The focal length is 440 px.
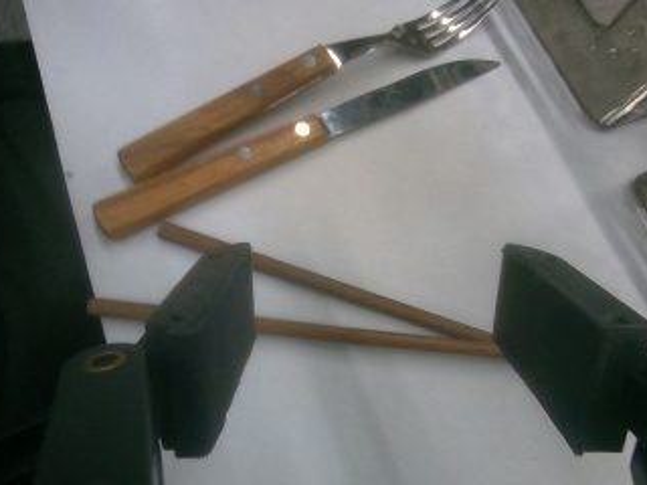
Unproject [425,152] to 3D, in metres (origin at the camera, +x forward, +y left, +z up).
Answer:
(0.205, -0.048, 0.042)

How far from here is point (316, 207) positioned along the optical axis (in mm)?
189

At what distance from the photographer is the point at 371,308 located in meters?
0.177

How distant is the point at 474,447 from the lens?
16.4 cm

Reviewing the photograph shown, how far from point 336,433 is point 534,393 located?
93 millimetres

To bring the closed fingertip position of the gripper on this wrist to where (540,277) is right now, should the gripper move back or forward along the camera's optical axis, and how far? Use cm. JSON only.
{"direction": "back", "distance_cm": 2.9}

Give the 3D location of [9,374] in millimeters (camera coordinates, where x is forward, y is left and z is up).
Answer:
(209, 147, -62)

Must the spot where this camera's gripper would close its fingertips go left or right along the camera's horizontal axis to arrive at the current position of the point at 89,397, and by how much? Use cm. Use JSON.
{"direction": "left", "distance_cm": 4.3}

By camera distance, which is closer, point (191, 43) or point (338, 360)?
point (338, 360)

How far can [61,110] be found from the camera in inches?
7.48

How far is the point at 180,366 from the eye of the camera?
0.224 feet

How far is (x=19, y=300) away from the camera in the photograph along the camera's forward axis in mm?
220

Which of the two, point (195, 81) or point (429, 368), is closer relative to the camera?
point (429, 368)

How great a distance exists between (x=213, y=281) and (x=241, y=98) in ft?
0.396

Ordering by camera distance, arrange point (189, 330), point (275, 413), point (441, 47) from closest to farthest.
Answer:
point (189, 330), point (275, 413), point (441, 47)

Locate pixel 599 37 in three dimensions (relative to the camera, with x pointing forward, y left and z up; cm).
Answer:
(19.8, -12.7, 9.5)

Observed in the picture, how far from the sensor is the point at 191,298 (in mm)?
77

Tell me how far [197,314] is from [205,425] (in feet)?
0.060

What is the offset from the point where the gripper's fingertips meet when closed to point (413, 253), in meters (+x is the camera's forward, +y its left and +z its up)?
(0.075, -0.027, 0.002)

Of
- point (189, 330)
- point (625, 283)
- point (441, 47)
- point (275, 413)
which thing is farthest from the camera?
point (441, 47)

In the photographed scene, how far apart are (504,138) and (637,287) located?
9.1cm

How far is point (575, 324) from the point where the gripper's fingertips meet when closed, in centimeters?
5.0

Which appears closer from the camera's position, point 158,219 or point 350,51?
point 158,219

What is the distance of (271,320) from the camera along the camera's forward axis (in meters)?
0.169

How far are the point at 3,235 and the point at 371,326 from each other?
0.646ft

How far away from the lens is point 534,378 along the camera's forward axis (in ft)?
0.279

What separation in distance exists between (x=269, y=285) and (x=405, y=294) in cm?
5.5
